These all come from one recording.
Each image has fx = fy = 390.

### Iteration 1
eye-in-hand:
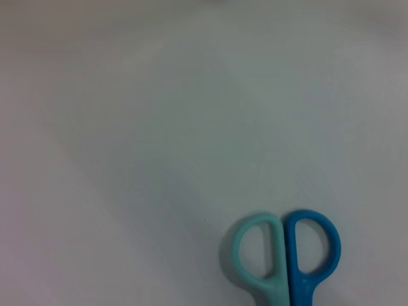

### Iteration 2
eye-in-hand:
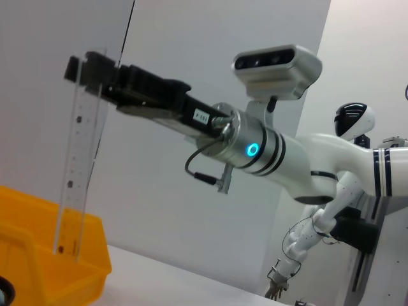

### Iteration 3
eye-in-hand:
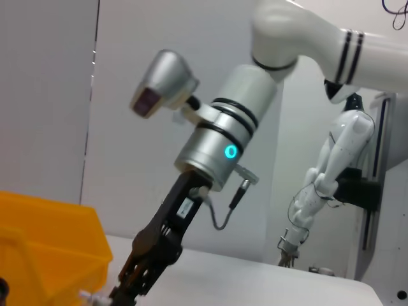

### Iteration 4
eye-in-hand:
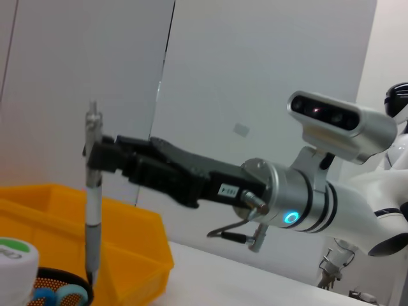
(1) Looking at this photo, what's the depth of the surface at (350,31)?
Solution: That's 739 millimeters.
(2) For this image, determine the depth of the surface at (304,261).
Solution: Looks like 766 millimeters.
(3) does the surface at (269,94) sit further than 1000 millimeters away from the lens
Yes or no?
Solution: No.
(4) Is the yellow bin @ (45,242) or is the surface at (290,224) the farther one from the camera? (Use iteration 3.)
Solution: The surface at (290,224) is more distant.
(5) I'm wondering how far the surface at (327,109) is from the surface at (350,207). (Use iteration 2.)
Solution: Around 654 millimeters.
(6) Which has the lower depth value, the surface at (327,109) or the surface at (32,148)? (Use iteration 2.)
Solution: the surface at (32,148)
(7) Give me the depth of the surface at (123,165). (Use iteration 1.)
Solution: Estimated at 190 millimeters.
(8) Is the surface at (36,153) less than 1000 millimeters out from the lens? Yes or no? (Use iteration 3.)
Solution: Yes.
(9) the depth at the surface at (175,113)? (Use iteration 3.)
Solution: Close to 793 millimeters.
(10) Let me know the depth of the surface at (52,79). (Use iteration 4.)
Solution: Close to 544 millimeters.
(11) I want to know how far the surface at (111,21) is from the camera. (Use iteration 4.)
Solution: 641 millimeters or so.
